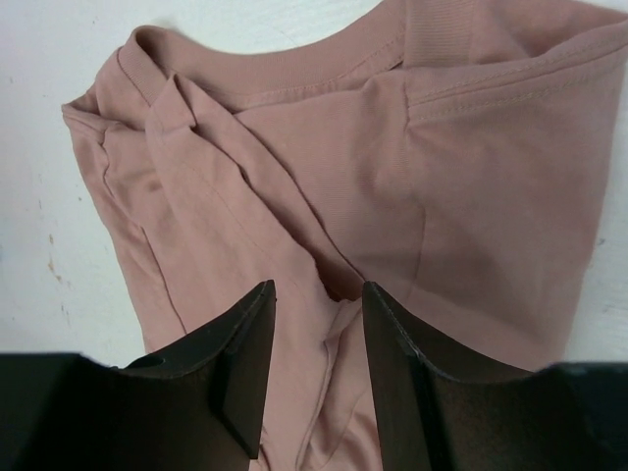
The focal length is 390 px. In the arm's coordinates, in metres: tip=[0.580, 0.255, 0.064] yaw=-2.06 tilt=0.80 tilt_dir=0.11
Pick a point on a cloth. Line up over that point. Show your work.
Cloth: pixel (419, 152)
Going straight down, the gripper lands at: (345, 271)
Gap right in the picture: about 0.030 m
Gap up in the picture: about 0.051 m
Picture right, in the arm's axes = (cos(yaw), sin(yaw)) = (cos(-2.06), sin(-2.06)) = (-0.470, -0.883)
Picture up, in the arm's axes = (-sin(yaw), cos(yaw)) = (0.883, -0.470)
Move = gap right * picture right + gap up * picture up = 0.030 * (-0.470, -0.883) + 0.051 * (0.883, -0.470) = (0.031, -0.050) m
New position = tip + move = (0.580, 0.255) + (0.031, -0.050) = (0.611, 0.205) m
Distance to move = sqrt(0.031^2 + (-0.050)^2) = 0.059 m
Lined up to begin with (within 0.02 m)? 0.059 >= 0.02, so no
